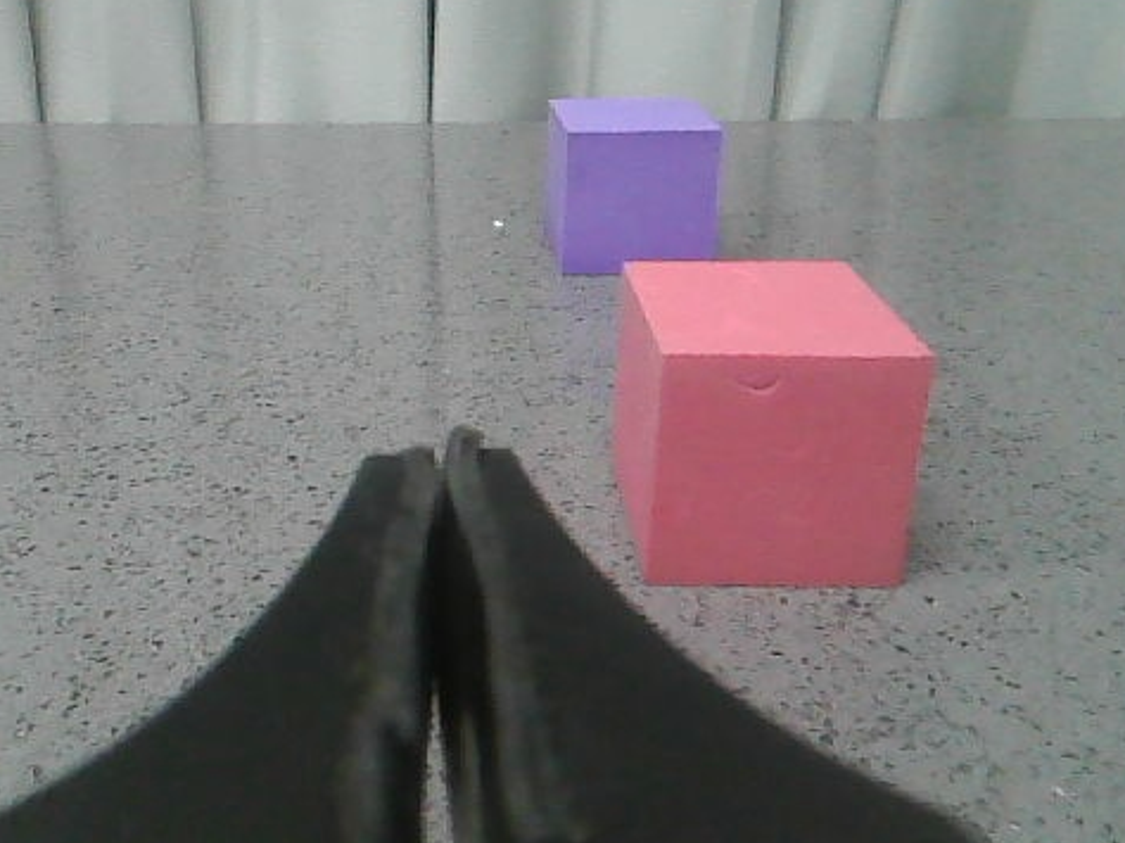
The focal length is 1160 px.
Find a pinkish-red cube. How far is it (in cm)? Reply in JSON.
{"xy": [774, 383], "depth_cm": 25.7}
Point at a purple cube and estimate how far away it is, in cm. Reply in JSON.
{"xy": [632, 191], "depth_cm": 45.5}
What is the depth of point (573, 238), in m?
0.461
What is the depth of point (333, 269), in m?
0.475
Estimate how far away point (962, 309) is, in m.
0.432
